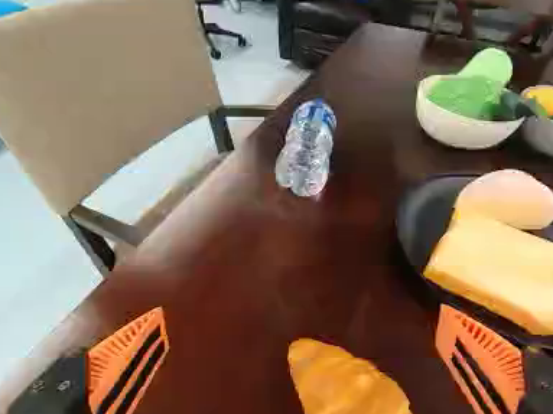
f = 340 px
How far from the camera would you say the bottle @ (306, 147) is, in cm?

It's 42.6cm away.

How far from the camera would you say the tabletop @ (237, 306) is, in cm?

It's 31.2cm away.

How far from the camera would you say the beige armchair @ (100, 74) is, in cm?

It's 57.2cm away.

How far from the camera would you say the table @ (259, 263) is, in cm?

It's 34.9cm away.

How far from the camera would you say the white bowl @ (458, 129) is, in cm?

It's 50.2cm away.

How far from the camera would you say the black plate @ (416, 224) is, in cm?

It's 39.9cm away.

